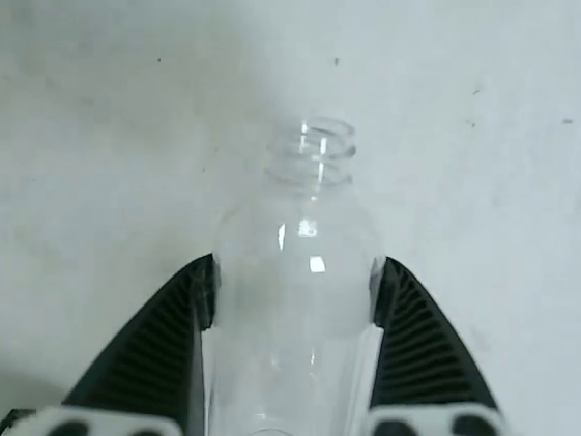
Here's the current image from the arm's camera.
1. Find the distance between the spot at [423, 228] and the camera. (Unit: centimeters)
Approximately 17.2 cm.
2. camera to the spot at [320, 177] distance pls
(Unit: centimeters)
Approximately 15.8 cm.
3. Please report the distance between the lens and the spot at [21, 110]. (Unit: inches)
Approximately 6.4 in.
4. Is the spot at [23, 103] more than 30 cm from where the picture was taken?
No.
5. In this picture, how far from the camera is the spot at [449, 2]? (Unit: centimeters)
Approximately 14.1 cm.
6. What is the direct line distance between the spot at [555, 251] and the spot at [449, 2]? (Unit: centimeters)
Approximately 9.8 cm.
